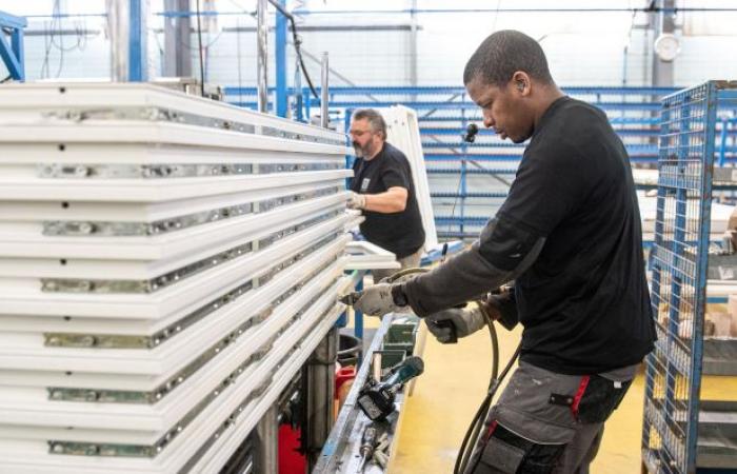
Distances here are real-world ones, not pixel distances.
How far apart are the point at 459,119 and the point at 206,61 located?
4.81 meters

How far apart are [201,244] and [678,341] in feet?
7.99

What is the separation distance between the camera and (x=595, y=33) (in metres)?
11.7

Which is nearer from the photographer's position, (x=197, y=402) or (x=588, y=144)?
(x=197, y=402)

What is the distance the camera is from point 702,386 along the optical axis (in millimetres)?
4945

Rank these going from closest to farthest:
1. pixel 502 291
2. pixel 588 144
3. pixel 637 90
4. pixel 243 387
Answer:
pixel 243 387 → pixel 588 144 → pixel 502 291 → pixel 637 90

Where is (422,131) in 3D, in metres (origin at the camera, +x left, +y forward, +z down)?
(-0.86, 10.70, -1.68)

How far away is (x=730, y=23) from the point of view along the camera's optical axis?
1145cm

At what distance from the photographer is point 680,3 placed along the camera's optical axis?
11633 millimetres

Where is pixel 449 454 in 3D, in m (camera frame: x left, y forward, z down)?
(-0.44, 3.71, 1.20)

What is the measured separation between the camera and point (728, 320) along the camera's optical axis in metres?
4.27

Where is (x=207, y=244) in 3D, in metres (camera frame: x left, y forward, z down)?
(0.26, 1.10, 0.01)

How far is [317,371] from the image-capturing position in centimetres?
254

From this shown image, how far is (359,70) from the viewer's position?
12227 mm

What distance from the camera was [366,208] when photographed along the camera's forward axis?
13.1 ft

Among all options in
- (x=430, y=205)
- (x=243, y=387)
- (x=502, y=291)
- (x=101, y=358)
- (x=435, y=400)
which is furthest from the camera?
(x=430, y=205)

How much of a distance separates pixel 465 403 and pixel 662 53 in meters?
7.77

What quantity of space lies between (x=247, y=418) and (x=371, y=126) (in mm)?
3052

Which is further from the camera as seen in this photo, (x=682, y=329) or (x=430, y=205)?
(x=430, y=205)

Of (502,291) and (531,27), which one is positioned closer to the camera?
(502,291)

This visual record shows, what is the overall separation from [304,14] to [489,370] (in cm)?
720

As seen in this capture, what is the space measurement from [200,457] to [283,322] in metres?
0.50

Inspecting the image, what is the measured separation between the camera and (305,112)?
6883mm
